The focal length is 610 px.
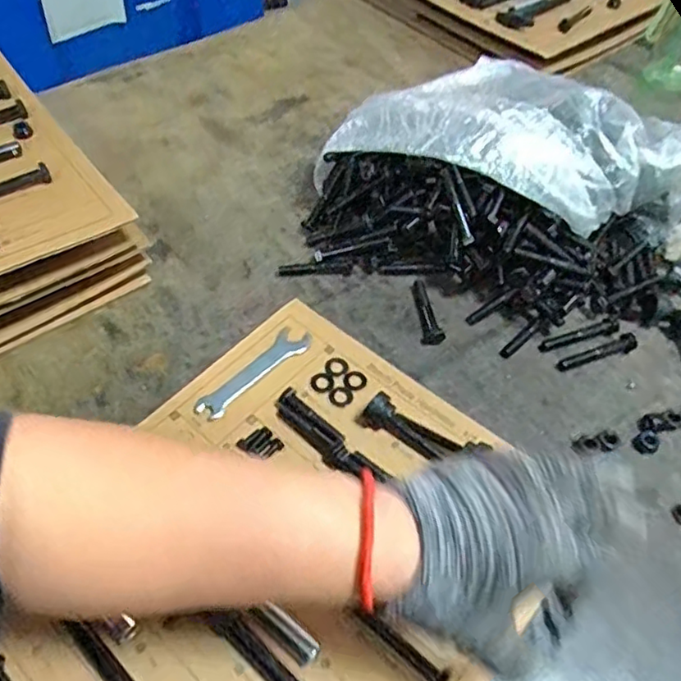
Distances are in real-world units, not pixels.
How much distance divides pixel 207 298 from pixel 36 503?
1.045 ft

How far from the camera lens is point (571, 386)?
525mm

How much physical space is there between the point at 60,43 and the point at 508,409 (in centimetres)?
163.9

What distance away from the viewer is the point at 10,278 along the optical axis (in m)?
0.46

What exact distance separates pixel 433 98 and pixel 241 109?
0.27 m

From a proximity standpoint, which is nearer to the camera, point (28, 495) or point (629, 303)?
point (28, 495)

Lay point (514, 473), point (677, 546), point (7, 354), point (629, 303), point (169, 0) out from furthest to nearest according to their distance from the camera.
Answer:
1. point (169, 0)
2. point (629, 303)
3. point (7, 354)
4. point (677, 546)
5. point (514, 473)

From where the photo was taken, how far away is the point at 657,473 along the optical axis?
18.66 inches

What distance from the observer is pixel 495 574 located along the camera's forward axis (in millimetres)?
282

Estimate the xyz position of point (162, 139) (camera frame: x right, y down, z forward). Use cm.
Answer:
(-20.8, -23.5, 71.0)

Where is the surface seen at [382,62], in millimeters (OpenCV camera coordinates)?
(57, -381, 855)

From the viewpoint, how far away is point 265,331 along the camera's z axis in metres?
0.53

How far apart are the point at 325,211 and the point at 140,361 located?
0.23 metres

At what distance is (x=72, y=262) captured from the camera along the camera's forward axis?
0.49 meters

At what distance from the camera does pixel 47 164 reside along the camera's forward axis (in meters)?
0.53

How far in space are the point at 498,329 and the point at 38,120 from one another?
1.584 feet

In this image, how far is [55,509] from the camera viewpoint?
26.2 centimetres

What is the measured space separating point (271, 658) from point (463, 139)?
43.7cm

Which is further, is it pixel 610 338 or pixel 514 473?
pixel 610 338

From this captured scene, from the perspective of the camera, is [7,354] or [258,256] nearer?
[7,354]

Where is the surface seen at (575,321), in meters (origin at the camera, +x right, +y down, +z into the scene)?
(0.210, -0.017, 0.561)

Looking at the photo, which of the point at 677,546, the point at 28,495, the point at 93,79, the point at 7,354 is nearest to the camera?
the point at 28,495

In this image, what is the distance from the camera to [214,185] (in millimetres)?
663
